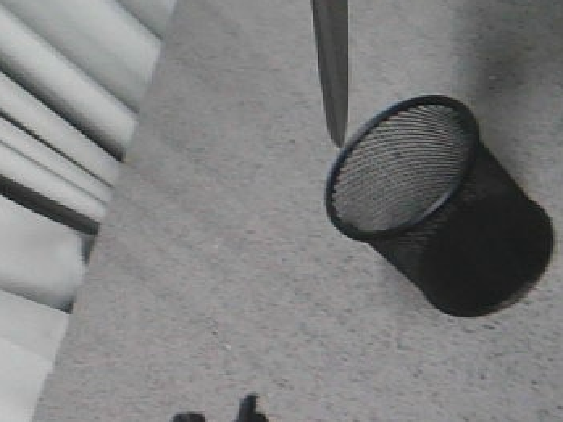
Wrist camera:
Give the depth of pixel (333,49) relative to the camera.
A) 0.839 meters
B) 0.307 meters
C) 0.186 meters
D) 0.508 meters
B
So which is further, pixel (23,260) or pixel (504,400)?
A) pixel (504,400)
B) pixel (23,260)
B
From the camera, how far is pixel (431,206)?
A) 0.381 meters
B) 0.207 meters
A
From where the camera sits, does pixel (389,36) lie nearer than pixel (23,139)?
A) Yes
B) No
A
